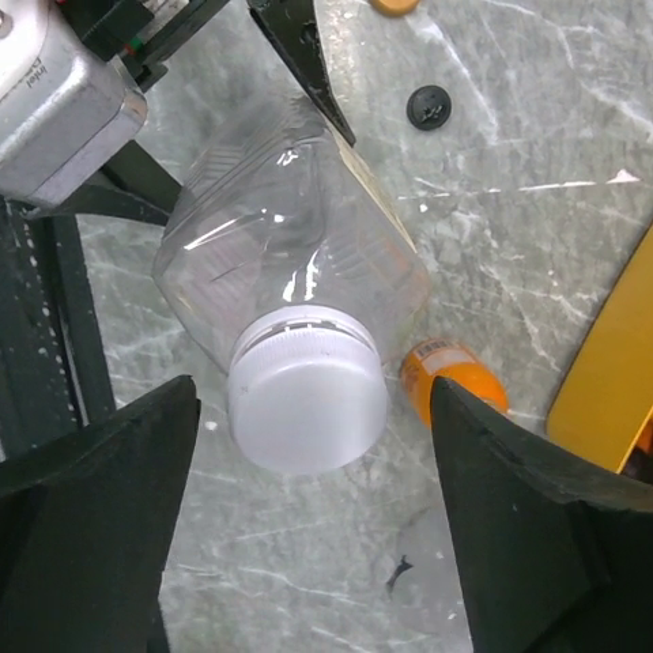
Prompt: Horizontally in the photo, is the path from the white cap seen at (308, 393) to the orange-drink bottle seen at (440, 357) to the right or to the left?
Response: right

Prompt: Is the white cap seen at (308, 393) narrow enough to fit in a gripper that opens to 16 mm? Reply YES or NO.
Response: NO

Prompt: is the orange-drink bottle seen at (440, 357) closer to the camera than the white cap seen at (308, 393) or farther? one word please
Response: farther

